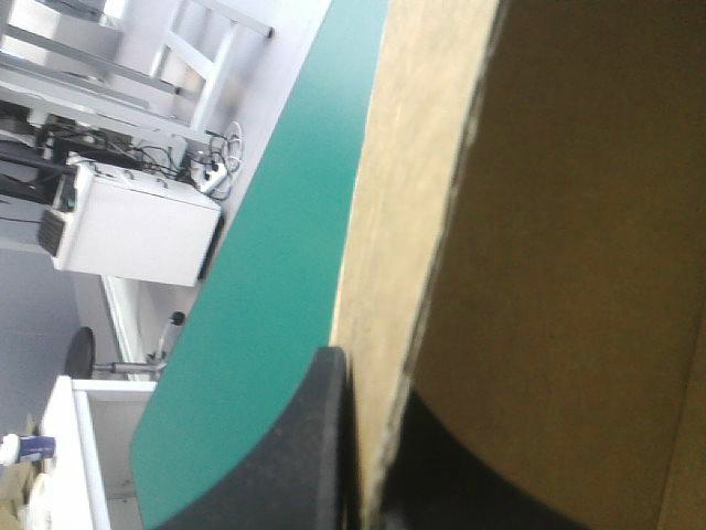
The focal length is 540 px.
What is the distance between the camera and pixel (34, 301) (inches)? 119.5 inches
How far away from the viewer does pixel (302, 282) sit (inches)? 18.2 inches
the depth at pixel (246, 221) (inches)? 22.7 inches
